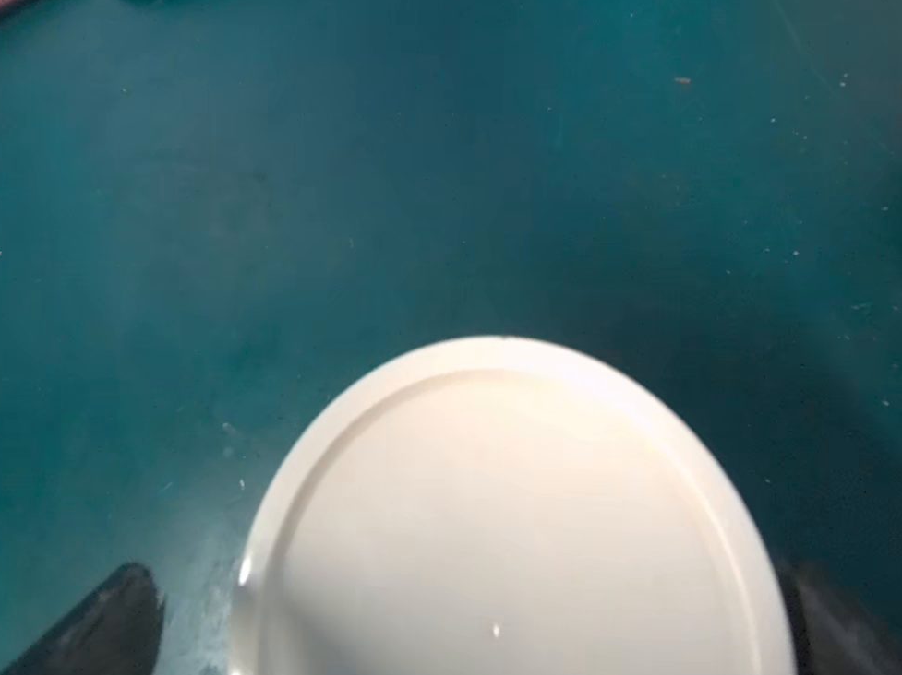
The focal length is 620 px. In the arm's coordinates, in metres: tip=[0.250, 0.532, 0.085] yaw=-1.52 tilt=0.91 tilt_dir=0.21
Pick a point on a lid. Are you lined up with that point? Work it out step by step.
Lid: at (518, 591)
Going straight down, the gripper lands at: (450, 601)
Gap right in the picture ≈ 0.012 m
Gap up in the picture ≈ 0.001 m
Picture right, in the arm's axes = (cos(yaw), sin(yaw)) = (cos(-1.52), sin(-1.52)) = (0.051, -0.999)
Picture up, in the arm's axes = (-sin(yaw), cos(yaw)) = (0.999, 0.051)
Move = gap right × picture right + gap up × picture up = 0.012 × (0.051, -0.999) + 0.001 × (0.999, 0.051) = (0.002, -0.012) m
Goal = tip + move = (0.250, 0.532) + (0.002, -0.012) = (0.252, 0.520) m
Length of the move = √(0.002² + (-0.012)²) = 0.012 m
Lined up (within 0.02 m)? 0.012 < 0.02, so yes
